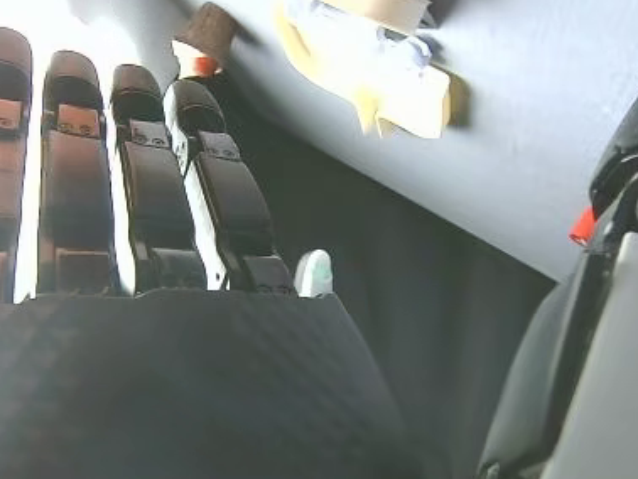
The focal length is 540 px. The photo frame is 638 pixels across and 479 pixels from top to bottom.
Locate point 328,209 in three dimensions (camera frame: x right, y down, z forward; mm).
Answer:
(13, -43, 814)

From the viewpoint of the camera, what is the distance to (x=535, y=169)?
0.514 m

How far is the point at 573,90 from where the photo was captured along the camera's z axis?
1.229 ft

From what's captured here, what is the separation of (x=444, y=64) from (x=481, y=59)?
1.65 inches

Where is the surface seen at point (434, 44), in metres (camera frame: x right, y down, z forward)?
(0.087, -0.148, 0.424)

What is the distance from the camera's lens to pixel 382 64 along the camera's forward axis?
466 mm

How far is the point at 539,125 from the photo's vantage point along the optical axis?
1.444 ft

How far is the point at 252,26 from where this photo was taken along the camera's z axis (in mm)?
582

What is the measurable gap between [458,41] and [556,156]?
0.139 metres

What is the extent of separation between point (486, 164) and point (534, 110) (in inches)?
5.67

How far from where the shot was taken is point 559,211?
56.5 cm

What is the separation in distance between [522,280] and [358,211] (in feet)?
0.877

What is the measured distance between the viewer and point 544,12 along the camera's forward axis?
0.325 metres

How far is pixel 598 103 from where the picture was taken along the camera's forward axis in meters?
0.373

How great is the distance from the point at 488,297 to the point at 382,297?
0.162 m

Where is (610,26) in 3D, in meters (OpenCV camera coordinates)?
(0.158, -0.116, 0.307)

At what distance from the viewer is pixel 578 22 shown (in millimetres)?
318
